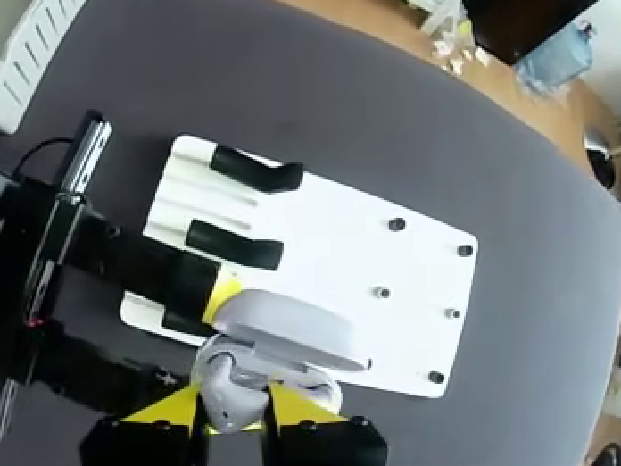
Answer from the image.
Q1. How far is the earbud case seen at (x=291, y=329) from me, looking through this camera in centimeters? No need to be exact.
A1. 10 centimeters.

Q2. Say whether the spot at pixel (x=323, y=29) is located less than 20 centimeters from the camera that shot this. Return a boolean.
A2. False

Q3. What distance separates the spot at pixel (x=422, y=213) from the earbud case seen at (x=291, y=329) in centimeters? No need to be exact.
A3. 27 centimeters.

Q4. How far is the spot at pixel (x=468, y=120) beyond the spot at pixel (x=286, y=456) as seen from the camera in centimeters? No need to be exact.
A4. 31 centimeters.

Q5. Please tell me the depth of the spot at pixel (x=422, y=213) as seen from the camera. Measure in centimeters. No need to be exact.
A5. 35 centimeters.

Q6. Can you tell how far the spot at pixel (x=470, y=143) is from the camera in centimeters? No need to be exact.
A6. 38 centimeters.

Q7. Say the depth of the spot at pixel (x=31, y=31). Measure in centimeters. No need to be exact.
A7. 22 centimeters.

